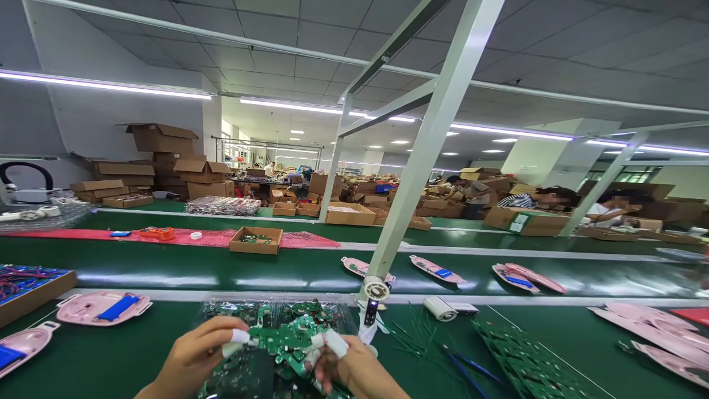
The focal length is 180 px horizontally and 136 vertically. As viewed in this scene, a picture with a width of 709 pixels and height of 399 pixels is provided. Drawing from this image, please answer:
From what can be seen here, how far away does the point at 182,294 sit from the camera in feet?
1.22

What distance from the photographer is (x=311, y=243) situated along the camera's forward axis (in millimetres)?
876

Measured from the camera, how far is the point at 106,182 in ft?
2.81

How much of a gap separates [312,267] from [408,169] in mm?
588

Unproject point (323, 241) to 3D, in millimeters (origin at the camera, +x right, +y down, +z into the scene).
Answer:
(-163, 289, 919)

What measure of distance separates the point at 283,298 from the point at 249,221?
912mm

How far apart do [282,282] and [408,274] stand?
1.775ft

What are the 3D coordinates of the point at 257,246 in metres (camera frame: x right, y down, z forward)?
(-0.414, 0.275, 0.684)

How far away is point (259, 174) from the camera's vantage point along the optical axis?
10.908ft

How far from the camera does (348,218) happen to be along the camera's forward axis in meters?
1.34

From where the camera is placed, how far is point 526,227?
2010 millimetres

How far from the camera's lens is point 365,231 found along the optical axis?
58.69 inches

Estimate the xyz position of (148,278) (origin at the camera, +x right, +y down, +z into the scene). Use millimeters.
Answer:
(-663, 350, 409)

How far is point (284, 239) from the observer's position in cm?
86.0

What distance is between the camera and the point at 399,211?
490mm

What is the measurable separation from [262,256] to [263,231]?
0.20 metres
